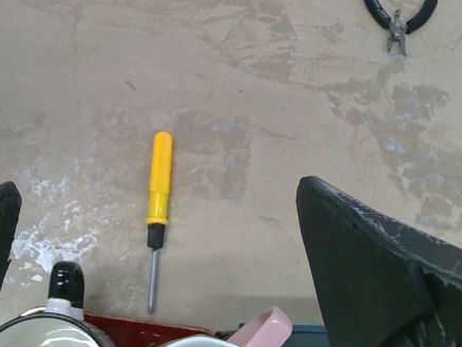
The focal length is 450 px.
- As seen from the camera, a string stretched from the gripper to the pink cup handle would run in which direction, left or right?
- Right
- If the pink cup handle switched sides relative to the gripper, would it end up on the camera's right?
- No
